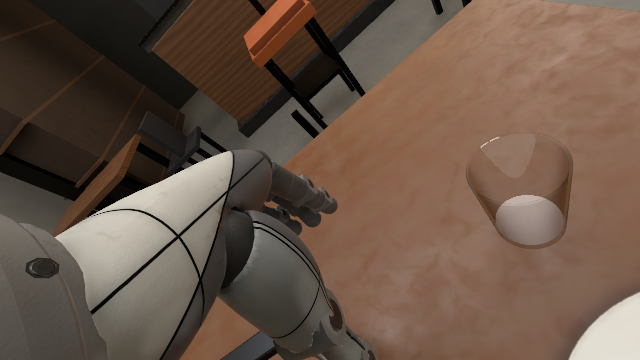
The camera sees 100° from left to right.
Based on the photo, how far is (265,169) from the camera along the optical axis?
0.122 metres

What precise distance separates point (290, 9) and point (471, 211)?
137.8 cm

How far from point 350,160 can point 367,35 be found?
2.271m

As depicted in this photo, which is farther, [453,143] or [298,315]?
[453,143]

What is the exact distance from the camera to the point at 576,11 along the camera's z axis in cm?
38.2

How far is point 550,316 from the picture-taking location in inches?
9.48

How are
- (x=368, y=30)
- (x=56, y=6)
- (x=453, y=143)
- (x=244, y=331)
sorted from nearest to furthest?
1. (x=453, y=143)
2. (x=244, y=331)
3. (x=368, y=30)
4. (x=56, y=6)

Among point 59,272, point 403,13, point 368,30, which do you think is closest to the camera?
point 59,272

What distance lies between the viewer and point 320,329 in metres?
0.097

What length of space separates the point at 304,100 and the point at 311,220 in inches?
59.80

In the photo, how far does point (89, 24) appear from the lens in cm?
451.2

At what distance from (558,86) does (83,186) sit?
344.0 cm

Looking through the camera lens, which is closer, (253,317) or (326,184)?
(253,317)

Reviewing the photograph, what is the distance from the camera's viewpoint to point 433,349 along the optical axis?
0.280 metres

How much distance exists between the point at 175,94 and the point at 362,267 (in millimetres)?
6248

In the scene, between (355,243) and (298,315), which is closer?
(298,315)

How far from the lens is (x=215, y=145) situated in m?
2.561

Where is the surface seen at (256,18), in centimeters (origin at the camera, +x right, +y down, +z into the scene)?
(-52.5, -133.4, 224.0)

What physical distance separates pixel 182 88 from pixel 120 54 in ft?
3.574

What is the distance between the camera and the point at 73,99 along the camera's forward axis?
2.709 metres

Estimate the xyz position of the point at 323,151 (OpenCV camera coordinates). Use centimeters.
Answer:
(0.7, -6.0, 57.1)

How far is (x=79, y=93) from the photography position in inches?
111.44

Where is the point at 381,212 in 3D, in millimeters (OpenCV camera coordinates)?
(92, 49, 405)
